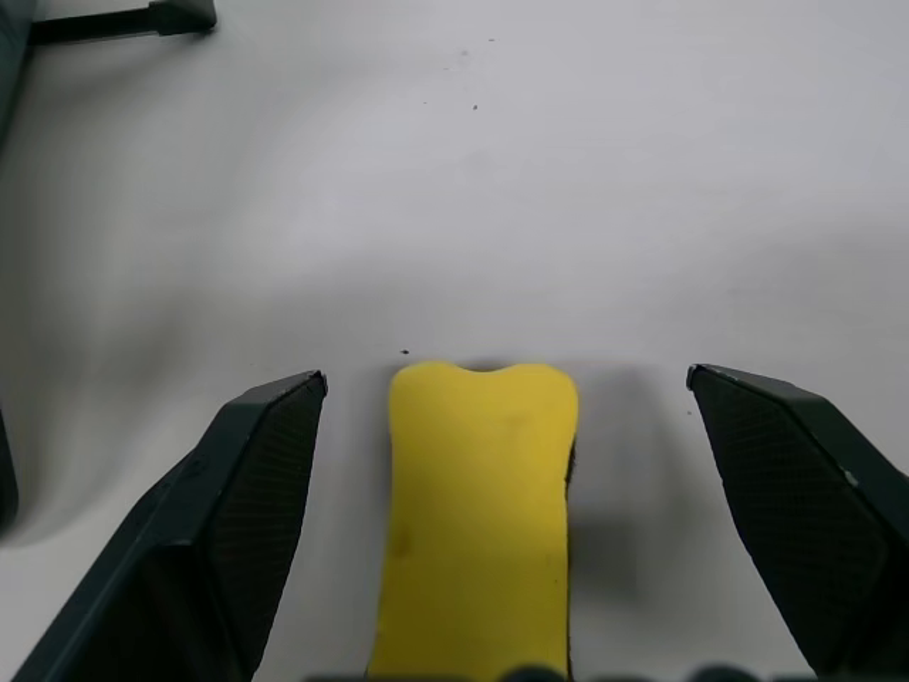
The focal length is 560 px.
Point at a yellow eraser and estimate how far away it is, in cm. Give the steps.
Location: (476, 513)
Edge pixels: (390, 520), (567, 526)
Span in pixels = √((567 − 390)² + (526 − 520)²) = 177 px
Real span ≈ 2.8 cm
Depth = focal length × real span / span in pixels = 560 × 2.8 / 177 = 8.9 cm
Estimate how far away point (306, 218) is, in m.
0.135
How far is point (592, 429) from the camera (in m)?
0.110
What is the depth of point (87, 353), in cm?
12.1
